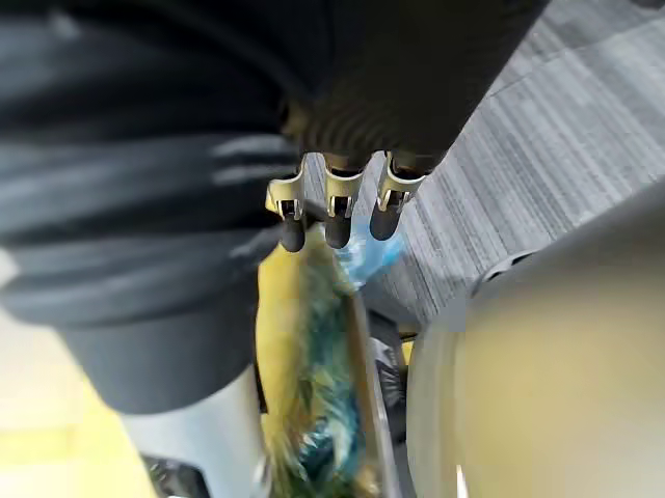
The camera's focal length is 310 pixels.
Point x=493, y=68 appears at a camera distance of 6 centimeters.
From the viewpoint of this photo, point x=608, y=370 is 9 centimeters away.
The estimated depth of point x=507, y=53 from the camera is 6 centimeters.
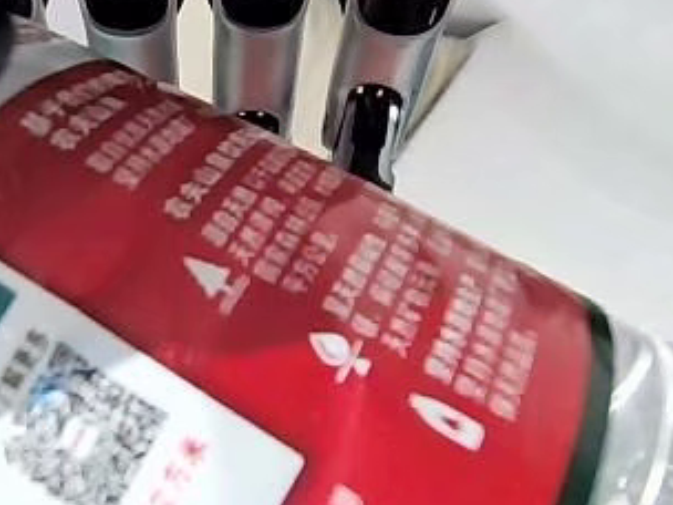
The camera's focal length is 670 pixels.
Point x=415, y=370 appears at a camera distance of 8 centimeters.
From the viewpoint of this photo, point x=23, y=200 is 7 centimeters away.
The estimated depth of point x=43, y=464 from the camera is 7 centimeters.
